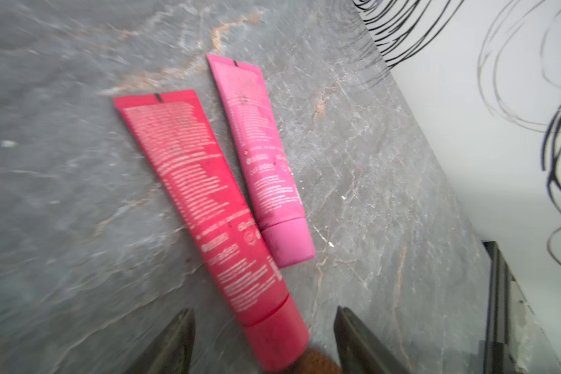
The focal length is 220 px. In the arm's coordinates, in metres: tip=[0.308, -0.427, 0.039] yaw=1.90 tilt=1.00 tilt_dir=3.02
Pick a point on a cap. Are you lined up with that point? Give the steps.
Cap: at (277, 338)
Where the gripper would land if lowered vertically: (258, 316)
Error right in the picture: about 0.009 m
Error up in the picture: about -0.010 m
Picture right, in the arm's axes = (cos(yaw), sin(yaw)) = (cos(1.90), sin(1.90)) = (-0.323, 0.946)
Picture up, in the arm's axes = (-sin(yaw), cos(yaw)) = (-0.946, -0.323)
Move = error right * picture right + error up * picture up = 0.009 * (-0.323, 0.946) + (-0.010) * (-0.946, -0.323) = (0.007, 0.012) m
Goal = tip + move = (0.308, -0.427) + (0.007, 0.012) = (0.315, -0.415) m
Distance to move = sqrt(0.007^2 + 0.012^2) = 0.014 m
Lined up (within 0.02 m)? 0.014 < 0.02, so yes
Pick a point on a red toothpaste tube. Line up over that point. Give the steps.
Red toothpaste tube: at (166, 119)
Where the gripper would land if lowered vertically: (258, 316)
Error right in the picture: about -0.051 m
Error up in the picture: about 0.090 m
Picture right, in the arm's axes = (cos(yaw), sin(yaw)) = (cos(1.90), sin(1.90)) = (-0.323, 0.946)
Picture up, in the arm's axes = (-sin(yaw), cos(yaw)) = (-0.946, -0.323)
Move = error right * picture right + error up * picture up = -0.051 * (-0.323, 0.946) + 0.090 * (-0.946, -0.323) = (-0.069, -0.077) m
Goal = tip + move = (0.308, -0.427) + (-0.069, -0.077) = (0.239, -0.504) m
Distance to move = sqrt((-0.069)^2 + (-0.077)^2) = 0.103 m
Lined up to begin with (within 0.02 m)? 0.103 >= 0.02, so no
